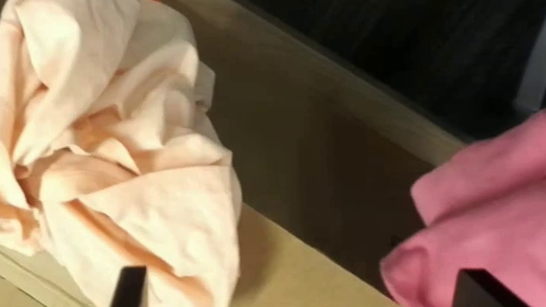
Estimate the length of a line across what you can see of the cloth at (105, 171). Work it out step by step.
Physical size ≈ 19.2 cm
Endpoints: (60, 262), (183, 17)
Size in the image = √((183 - 60)² + (262 - 17)²) = 274 px
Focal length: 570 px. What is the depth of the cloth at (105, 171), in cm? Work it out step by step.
Depth = focal length × physical size / size in the image = 570 × 19.2 / 274 = 39.9 cm
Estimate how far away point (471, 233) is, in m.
0.23
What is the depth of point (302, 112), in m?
0.55
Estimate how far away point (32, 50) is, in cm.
32.9
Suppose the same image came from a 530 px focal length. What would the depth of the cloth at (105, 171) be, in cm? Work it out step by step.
Depth = focal length × physical size / size in the image = 530 × 19.2 / 274 = 37.1 cm
